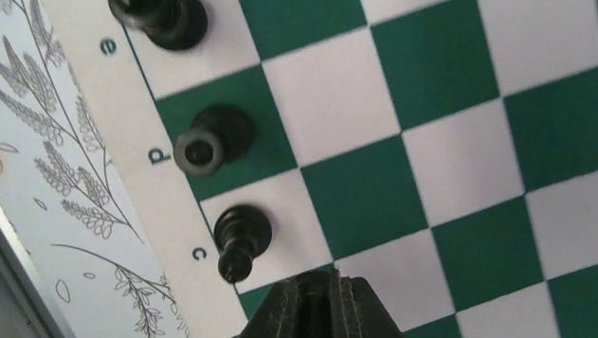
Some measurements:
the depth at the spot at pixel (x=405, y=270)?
The camera is 0.150 meters from the spot at pixel (x=405, y=270).
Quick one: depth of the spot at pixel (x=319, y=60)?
About 0.132 meters from the camera.
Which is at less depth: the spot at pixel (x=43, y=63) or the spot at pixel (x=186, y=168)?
That would be the spot at pixel (x=186, y=168).
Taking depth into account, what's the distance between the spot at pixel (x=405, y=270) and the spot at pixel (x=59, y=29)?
Close to 0.142 meters.
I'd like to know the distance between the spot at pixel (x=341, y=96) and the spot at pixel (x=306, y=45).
I get 0.020 meters.
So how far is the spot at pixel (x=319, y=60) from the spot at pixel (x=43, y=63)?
My estimate is 0.088 meters.
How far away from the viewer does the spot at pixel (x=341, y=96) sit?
Around 0.135 meters.
